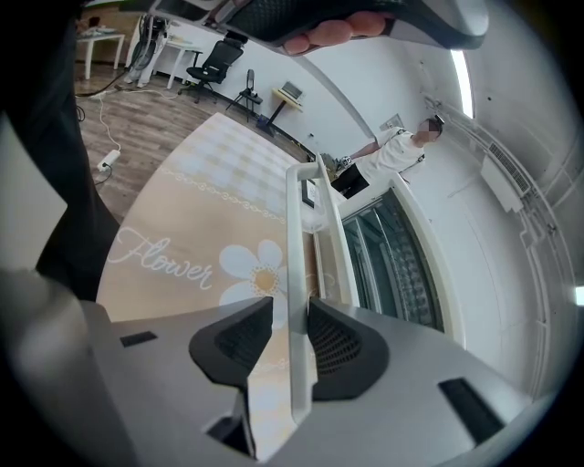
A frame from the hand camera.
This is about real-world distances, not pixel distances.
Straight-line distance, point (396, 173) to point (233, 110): 294.1 centimetres.
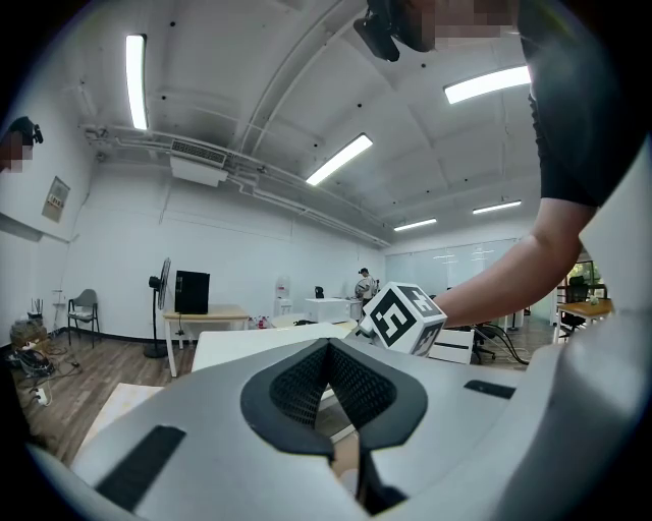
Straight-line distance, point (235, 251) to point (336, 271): 253.6 centimetres.
